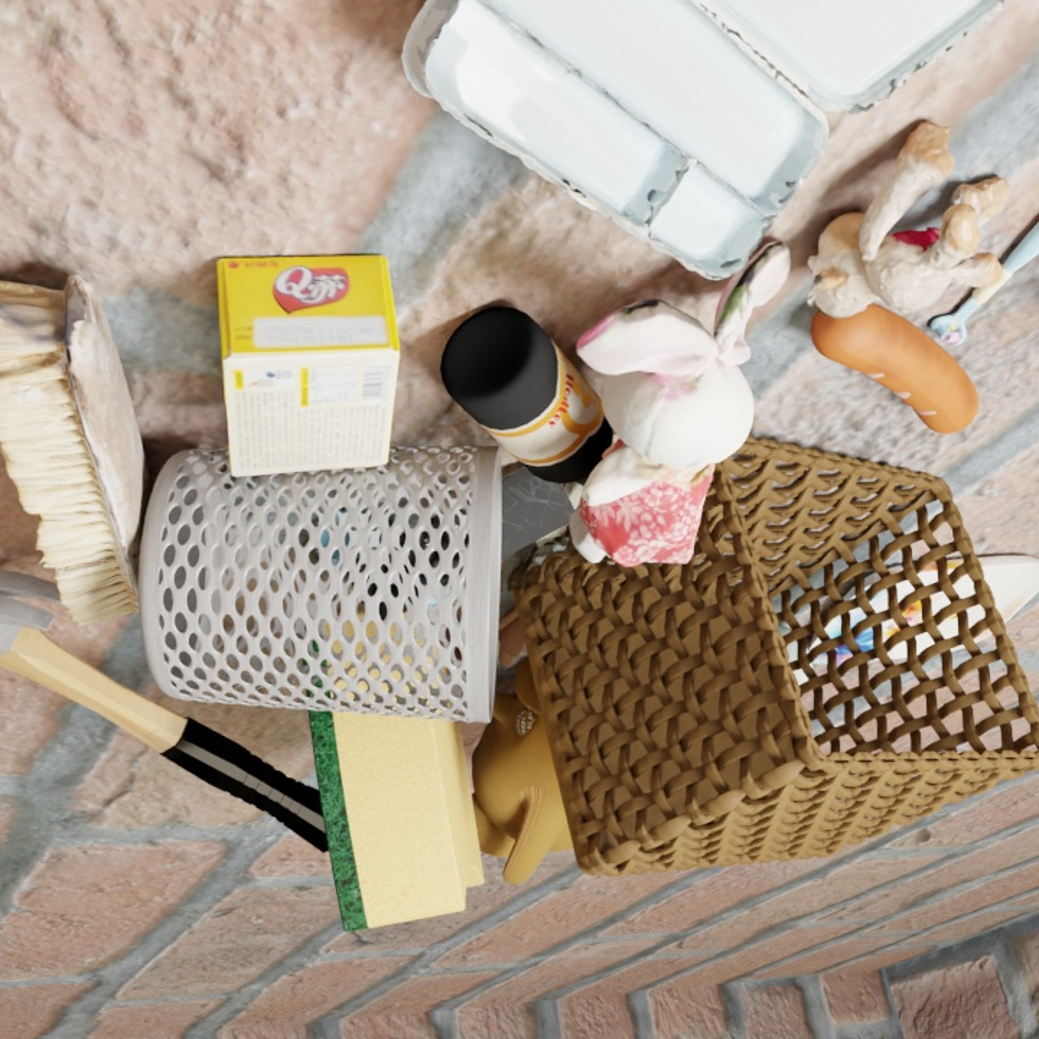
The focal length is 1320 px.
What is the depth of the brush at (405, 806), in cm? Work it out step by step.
Opposite edges: (385, 715), (415, 920)
Real size across the view: about 14.6 cm
Size in the image = sqrt((415 - 385)^2 + (920 - 715)^2) = 207 px
Depth = focal length * real size / size in the image = 1320 * 14.6 / 207 = 93.1 cm
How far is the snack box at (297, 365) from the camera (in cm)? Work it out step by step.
Opposite edges: (312, 255), (312, 471)
Real size across the view: about 10.9 cm
Size in the image = 471 - 255 = 216 px
Depth = focal length * real size / size in the image = 1320 * 10.9 / 216 = 66.6 cm
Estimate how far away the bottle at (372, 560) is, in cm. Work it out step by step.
Opposite edges: (298, 558), (466, 558)
Real size across the view: about 11.4 cm
Size in the image = 466 - 298 = 168 px
Depth = focal length * real size / size in the image = 1320 * 11.4 / 168 = 89.6 cm
